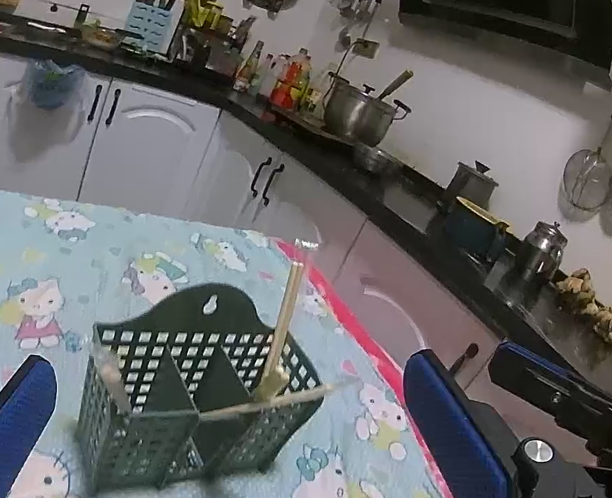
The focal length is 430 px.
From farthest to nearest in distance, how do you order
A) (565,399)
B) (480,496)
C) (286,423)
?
(286,423), (565,399), (480,496)

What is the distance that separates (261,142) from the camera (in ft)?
4.114

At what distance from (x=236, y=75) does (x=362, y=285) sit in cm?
133.7

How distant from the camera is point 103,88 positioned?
3.956ft

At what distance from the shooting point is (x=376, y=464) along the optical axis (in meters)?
0.449

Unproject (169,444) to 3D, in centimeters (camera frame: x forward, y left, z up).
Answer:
(27.3, 9.3, -14.1)

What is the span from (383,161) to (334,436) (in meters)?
0.789

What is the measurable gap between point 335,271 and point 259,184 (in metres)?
0.414

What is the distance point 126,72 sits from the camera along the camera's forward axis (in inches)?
48.07

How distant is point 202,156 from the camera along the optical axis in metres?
1.516

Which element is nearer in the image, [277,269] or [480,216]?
[277,269]

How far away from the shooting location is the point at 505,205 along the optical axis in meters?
1.208

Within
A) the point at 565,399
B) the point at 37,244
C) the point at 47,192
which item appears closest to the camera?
the point at 565,399

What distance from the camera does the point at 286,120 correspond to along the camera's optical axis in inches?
51.81

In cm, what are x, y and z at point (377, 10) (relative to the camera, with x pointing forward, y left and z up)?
(170.7, -36.7, 105.5)

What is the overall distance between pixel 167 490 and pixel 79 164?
129.1cm

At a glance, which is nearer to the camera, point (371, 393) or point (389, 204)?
point (371, 393)

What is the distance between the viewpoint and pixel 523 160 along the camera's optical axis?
3.840ft

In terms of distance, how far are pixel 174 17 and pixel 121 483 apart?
6.226 ft

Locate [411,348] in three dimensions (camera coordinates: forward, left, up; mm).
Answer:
(768, -200, -181)

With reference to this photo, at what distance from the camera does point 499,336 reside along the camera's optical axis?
25.02 inches

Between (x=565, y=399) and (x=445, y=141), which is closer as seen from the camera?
(x=565, y=399)

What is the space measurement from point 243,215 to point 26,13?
1.295m
